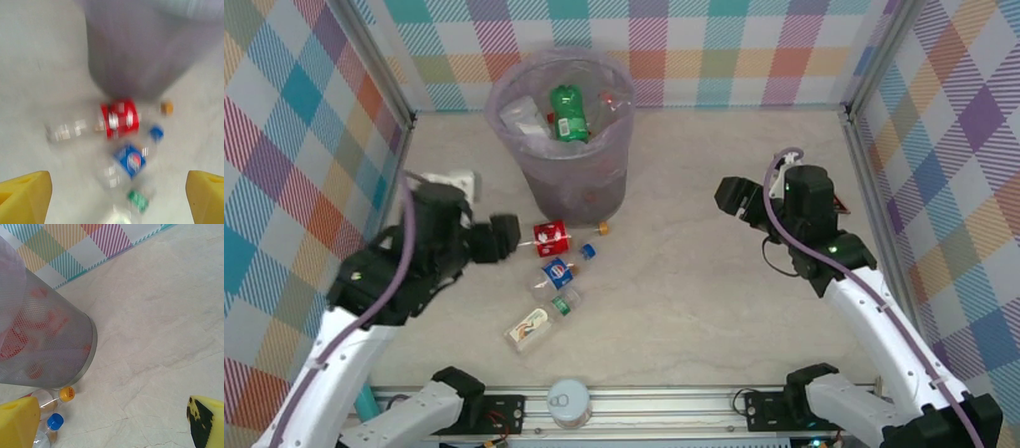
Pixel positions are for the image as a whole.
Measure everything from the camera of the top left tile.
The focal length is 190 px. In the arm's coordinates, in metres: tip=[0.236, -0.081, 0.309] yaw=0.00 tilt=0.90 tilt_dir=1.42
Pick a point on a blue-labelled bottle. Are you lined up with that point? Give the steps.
Blue-labelled bottle: pixel (129, 160)
Where the gripper would land if lowered vertically: (90, 191)
Error right in the picture ≈ 0.064 m
Error up in the picture ≈ 0.049 m
Picture right, in the arm's axes = (cos(yaw), sin(yaw)) = (cos(0.00), sin(0.00)) = (1.000, 0.000)
Picture up, in the arm's axes = (-sin(yaw), cos(yaw)) = (0.000, 1.000)
Move = error right × picture right + error up × picture up = 0.064 × (1.000, 0.000) + 0.049 × (0.000, 1.000) = (0.064, 0.049) m
New position = tip + move = (0.236, -0.081) + (0.064, 0.049) = (0.300, -0.032) m
Length of the move = √(0.064² + 0.049²) = 0.081 m
Lined up (within 0.02 m)? 0.081 ≥ 0.02, so no
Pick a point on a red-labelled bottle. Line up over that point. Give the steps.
Red-labelled bottle: pixel (119, 119)
Where the gripper would land if lowered vertically: (90, 191)
Error right in the picture ≈ 0.044 m
Error up in the picture ≈ 0.119 m
Picture right, in the arm's axes = (cos(yaw), sin(yaw)) = (cos(0.00), sin(0.00)) = (1.000, 0.000)
Picture up, in the arm's axes = (-sin(yaw), cos(yaw)) = (0.000, 1.000)
Move = error right × picture right + error up × picture up = 0.044 × (1.000, 0.000) + 0.119 × (0.000, 1.000) = (0.044, 0.119) m
New position = tip + move = (0.236, -0.081) + (0.044, 0.119) = (0.280, 0.038) m
Length of the move = √(0.044² + 0.119²) = 0.127 m
Already lined up (within 0.02 m)? 0.127 ≥ 0.02, so no
